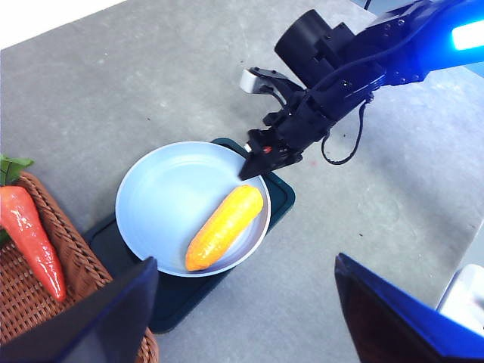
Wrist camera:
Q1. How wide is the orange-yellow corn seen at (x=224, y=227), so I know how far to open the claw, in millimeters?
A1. roughly 45 mm

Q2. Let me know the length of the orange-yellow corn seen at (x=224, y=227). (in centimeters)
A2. roughly 14.2 cm

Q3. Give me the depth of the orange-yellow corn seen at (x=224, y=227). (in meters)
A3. roughly 0.443 m

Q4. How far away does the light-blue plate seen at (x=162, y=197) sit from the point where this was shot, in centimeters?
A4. roughly 49.1 cm

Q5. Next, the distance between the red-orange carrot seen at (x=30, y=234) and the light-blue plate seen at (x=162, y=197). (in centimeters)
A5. roughly 16.5 cm

